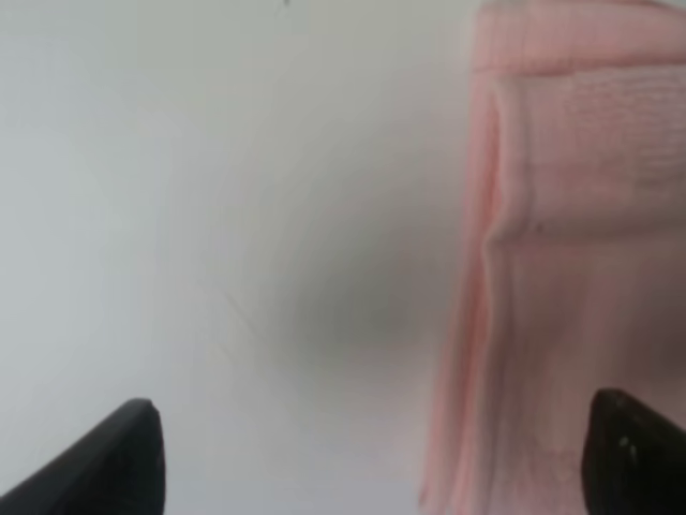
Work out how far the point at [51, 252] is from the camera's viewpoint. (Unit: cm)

15.1 cm

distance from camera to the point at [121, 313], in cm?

15.3 cm

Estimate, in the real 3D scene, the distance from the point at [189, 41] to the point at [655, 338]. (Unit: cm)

12.6 cm

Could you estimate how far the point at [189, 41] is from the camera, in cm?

13.8 cm

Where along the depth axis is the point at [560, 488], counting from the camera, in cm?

16.4 cm

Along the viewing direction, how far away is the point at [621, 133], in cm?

14.5 cm

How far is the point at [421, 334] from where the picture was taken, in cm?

15.8 cm

